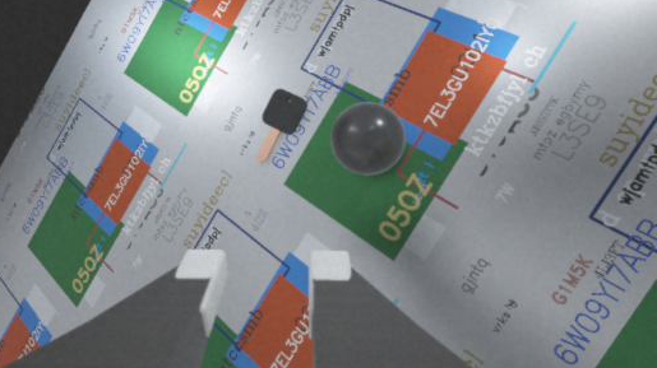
What is the distance that the fingertips are from the ball? I need it in cm. Answer: 9.1 centimetres.
Operator check: point (83, 184) left or right of TCP? Answer: Left.
How far would my fingertips travel in a straight line to get to the key? I need it in cm. Answer: 13.9 centimetres.
